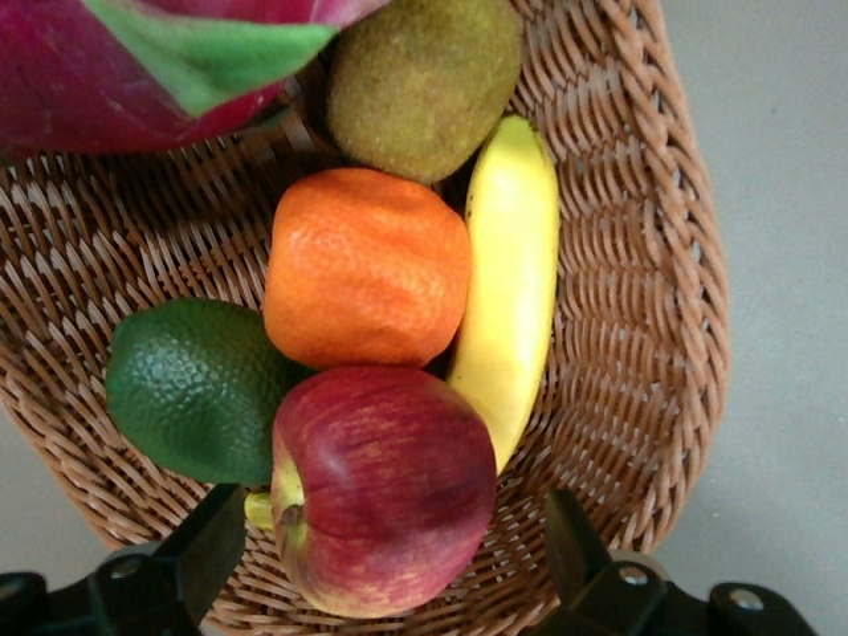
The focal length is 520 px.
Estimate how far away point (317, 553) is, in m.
0.127
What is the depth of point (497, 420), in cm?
17.9
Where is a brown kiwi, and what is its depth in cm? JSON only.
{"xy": [424, 80], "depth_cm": 15.1}
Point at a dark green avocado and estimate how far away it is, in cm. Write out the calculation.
Location: (192, 388)
Edges: (167, 470), (232, 303)
Size in the image = sqrt((232 - 167)**2 + (470 - 303)**2) = 179 px
True size ~ 6.2 cm
Depth = focal length * true size / size in the image = 520 * 6.2 / 179 = 18.0 cm
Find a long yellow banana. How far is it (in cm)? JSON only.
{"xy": [510, 285], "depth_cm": 16.7}
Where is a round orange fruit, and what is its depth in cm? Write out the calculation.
Location: (366, 265)
Edges: (269, 259), (469, 284)
Size in the image = sqrt((469 - 269)**2 + (284 - 259)**2) = 202 px
True size ~ 6.1 cm
Depth = focal length * true size / size in the image = 520 * 6.1 / 202 = 15.7 cm
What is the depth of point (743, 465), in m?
0.242
